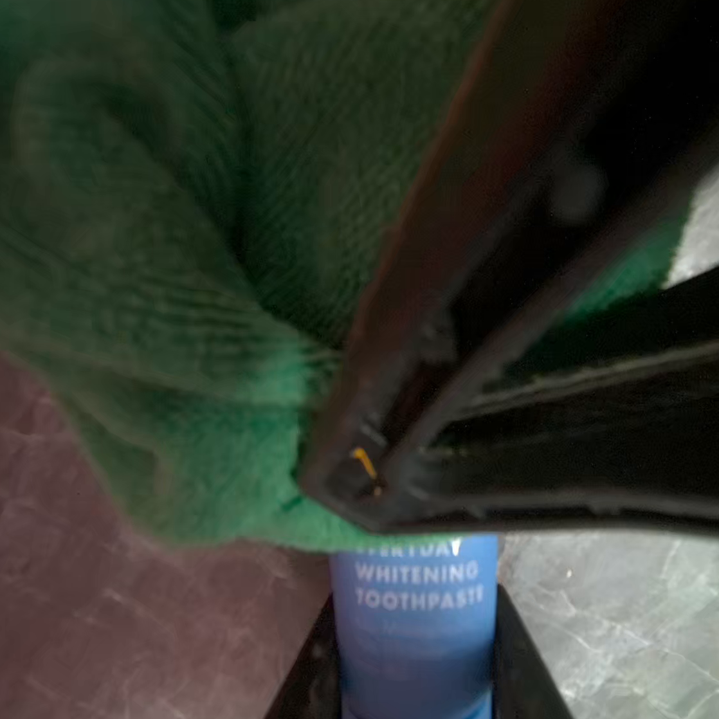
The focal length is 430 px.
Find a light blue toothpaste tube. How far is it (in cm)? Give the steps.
Pixel: (418, 595)
Edge pixels: (338, 643), (492, 643)
Size in pixels = 492 - 338 = 154 px
Real size ≈ 2.6 cm
Depth = focal length × real size / size in pixels = 430 × 2.6 / 154 = 7.3 cm
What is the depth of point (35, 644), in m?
0.095
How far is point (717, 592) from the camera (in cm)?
10.2
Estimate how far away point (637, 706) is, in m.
0.105
